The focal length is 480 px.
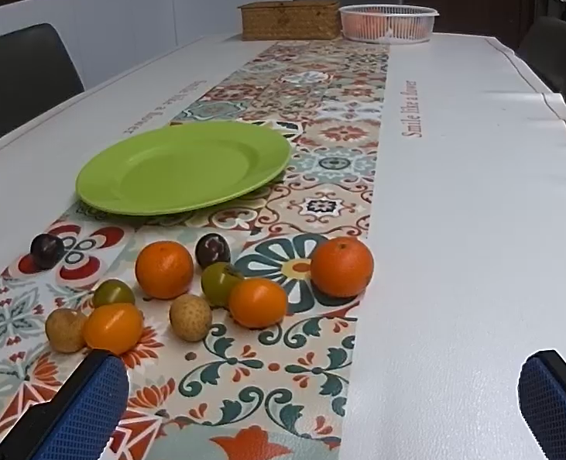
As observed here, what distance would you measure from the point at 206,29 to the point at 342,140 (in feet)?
6.210

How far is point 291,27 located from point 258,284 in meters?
1.044

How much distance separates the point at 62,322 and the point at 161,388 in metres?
0.074

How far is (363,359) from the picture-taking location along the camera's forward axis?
25.9 centimetres

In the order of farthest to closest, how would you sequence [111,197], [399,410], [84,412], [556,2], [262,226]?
[556,2]
[111,197]
[262,226]
[399,410]
[84,412]

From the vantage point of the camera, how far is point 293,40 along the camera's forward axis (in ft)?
3.880

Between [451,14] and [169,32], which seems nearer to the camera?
[169,32]

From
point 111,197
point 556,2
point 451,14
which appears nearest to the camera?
point 111,197

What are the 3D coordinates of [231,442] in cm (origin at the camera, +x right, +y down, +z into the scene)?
(-2.7, 10.4, 21.7)

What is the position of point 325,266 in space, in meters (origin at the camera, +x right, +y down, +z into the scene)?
(0.026, 0.023, 0.296)

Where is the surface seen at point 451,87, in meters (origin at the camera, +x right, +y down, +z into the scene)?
(0.274, -0.234, 0.727)

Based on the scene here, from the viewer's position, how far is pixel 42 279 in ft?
1.133

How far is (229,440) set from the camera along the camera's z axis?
8.61 inches

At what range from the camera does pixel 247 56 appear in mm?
1028

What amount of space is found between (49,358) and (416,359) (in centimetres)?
22.4

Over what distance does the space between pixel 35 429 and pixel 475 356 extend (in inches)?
9.34

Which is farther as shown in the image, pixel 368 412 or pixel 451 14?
pixel 451 14

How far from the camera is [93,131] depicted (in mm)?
647

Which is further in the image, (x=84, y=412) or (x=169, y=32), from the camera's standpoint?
(x=169, y=32)

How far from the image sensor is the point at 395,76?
0.798 metres

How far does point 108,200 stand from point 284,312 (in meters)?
0.218

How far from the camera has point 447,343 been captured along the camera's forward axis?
10.34 inches

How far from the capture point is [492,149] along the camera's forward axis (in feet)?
1.639
